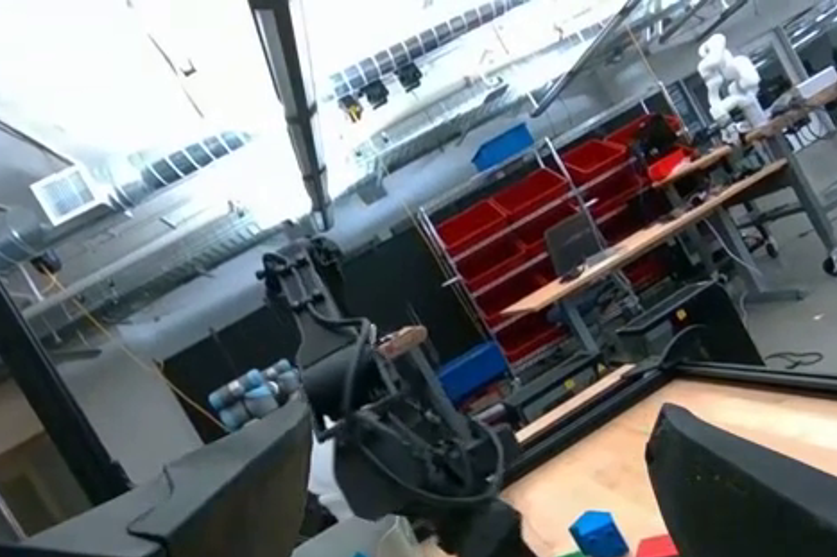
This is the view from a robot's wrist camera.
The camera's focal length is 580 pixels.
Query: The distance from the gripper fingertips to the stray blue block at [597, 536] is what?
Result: 44.4cm
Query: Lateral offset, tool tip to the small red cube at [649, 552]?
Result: Right 16.0cm
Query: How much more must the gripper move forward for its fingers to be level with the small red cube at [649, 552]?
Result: 26.4cm
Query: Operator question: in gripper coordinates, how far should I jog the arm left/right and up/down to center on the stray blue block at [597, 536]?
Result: Right 13.3cm and down 29.1cm
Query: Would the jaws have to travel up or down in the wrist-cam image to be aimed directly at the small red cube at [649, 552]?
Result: Down
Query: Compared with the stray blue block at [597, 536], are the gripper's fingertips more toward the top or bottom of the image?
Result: Top
